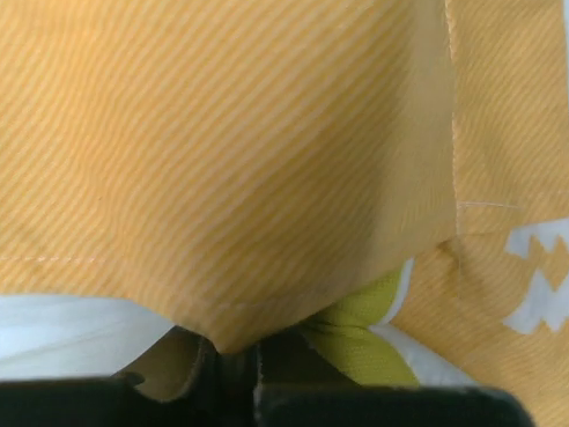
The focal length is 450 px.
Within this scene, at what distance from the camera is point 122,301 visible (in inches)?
4.99

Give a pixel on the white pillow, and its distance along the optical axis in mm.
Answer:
(9, 322), 126 mm

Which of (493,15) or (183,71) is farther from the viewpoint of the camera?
(493,15)

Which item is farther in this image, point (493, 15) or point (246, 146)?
point (493, 15)

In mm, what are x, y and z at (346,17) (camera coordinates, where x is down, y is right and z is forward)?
(-35, 11, 81)

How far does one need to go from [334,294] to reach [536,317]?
0.089 meters

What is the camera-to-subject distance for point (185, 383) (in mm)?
69

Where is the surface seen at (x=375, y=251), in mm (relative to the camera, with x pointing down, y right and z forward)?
(9, 22, 111)

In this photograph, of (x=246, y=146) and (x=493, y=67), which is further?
(x=493, y=67)

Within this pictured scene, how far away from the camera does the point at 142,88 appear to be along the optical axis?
8.9cm

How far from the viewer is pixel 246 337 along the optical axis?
9.2cm

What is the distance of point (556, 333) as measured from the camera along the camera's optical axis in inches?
6.15

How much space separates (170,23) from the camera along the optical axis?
84mm

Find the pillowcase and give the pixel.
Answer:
[183, 101]

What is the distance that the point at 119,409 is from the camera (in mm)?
32

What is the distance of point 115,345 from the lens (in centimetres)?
12.8

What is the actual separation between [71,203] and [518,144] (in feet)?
0.445

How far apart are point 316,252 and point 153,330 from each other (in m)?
0.060

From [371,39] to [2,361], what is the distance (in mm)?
129
